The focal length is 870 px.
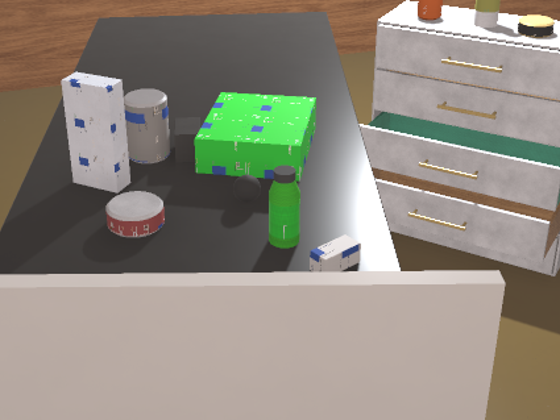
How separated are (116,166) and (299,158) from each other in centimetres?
28.9

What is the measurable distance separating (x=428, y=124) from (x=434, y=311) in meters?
1.815

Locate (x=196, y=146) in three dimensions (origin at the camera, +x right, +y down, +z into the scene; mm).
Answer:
(-134, -103, 1403)

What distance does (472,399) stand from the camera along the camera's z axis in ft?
2.687

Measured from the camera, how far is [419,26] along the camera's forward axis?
7.581ft

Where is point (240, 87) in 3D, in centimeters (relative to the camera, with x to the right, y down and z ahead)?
(-8.0, -24.7, 174.9)

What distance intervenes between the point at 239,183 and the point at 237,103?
0.812 feet

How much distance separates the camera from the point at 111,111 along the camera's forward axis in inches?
51.13

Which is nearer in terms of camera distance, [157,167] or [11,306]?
[11,306]

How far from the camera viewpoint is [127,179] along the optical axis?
54.51 inches

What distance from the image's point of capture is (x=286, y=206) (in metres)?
1.199

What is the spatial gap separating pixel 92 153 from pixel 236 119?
25.6cm

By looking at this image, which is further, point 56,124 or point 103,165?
point 56,124

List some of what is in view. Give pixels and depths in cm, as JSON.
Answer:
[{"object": "can", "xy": [146, 125], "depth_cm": 141.6}, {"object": "box", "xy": [335, 254], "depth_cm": 116.3}]

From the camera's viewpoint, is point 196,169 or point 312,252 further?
point 196,169

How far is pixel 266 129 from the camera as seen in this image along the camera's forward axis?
1.426 m

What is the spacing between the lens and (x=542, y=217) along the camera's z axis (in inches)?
95.88

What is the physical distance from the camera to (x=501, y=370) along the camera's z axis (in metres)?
2.113
